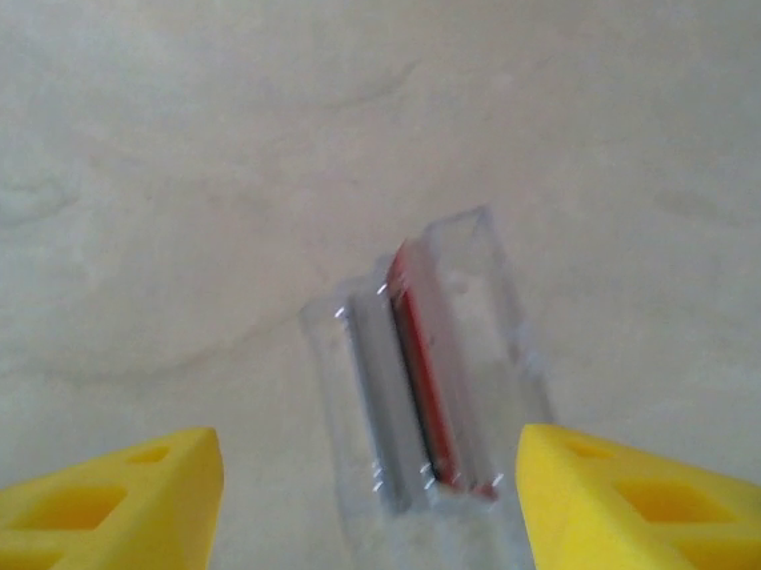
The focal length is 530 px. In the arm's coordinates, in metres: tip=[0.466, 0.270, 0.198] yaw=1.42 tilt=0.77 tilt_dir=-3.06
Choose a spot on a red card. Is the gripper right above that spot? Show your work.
Red card: pixel (421, 374)
Spot straight below the gripper: (444, 425)
Error right in the image ≈ -0.010 m
Error up in the image ≈ 0.025 m
Image right, in the arm's axes = (cos(yaw), sin(yaw)) = (cos(1.42), sin(1.42)) = (0.150, 0.989)
Image up, in the arm's axes = (-sin(yaw), cos(yaw)) = (-0.989, 0.150)
Move = error right * image right + error up * image up = -0.010 * (0.150, 0.989) + 0.025 * (-0.989, 0.150) = (-0.026, -0.006) m
New position = tip + move = (0.466, 0.270) + (-0.026, -0.006) = (0.440, 0.264) m
Distance to move = sqrt((-0.026)^2 + (-0.006)^2) = 0.027 m
Lined up (within 0.02 m)? 0.027 >= 0.02, so no
